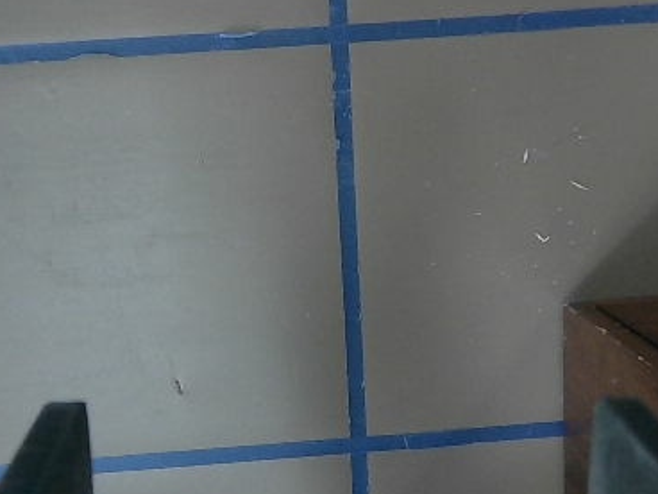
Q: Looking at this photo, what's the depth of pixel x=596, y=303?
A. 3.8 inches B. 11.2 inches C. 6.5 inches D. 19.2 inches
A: D. 19.2 inches
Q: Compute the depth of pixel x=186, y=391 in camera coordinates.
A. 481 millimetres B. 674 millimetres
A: A. 481 millimetres
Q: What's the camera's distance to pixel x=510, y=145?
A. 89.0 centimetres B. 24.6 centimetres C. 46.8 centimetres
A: C. 46.8 centimetres
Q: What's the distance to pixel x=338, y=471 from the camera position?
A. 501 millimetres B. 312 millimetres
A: A. 501 millimetres
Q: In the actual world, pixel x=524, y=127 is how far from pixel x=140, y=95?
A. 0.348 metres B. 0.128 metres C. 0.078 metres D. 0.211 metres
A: D. 0.211 metres
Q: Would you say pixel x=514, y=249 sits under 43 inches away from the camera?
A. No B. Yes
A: B. Yes
